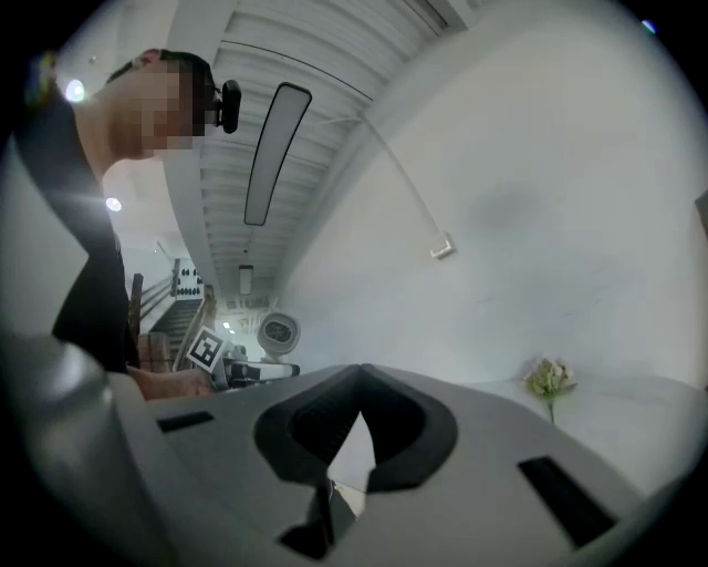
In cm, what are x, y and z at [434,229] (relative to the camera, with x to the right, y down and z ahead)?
(33.8, -22.7, 68.9)

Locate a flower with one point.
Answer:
[549, 379]

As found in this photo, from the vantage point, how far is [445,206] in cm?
64.0

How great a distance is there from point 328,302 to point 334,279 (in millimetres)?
245

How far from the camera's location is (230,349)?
0.826ft

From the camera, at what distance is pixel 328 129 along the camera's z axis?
1084 mm

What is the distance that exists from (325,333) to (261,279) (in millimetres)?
2613

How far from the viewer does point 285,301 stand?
269.4 centimetres

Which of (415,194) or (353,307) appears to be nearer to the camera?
(415,194)

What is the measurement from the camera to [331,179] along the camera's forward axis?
4.563 ft

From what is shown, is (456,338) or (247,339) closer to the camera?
(456,338)

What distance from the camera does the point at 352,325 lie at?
1.21m

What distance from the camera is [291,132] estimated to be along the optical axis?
2.507 feet

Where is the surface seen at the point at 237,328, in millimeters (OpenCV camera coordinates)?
(-3472, 1364, 4110)

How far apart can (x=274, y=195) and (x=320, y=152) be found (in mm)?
672

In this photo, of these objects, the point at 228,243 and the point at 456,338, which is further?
the point at 228,243

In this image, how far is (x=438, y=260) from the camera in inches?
26.88

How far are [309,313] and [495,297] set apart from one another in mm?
1748
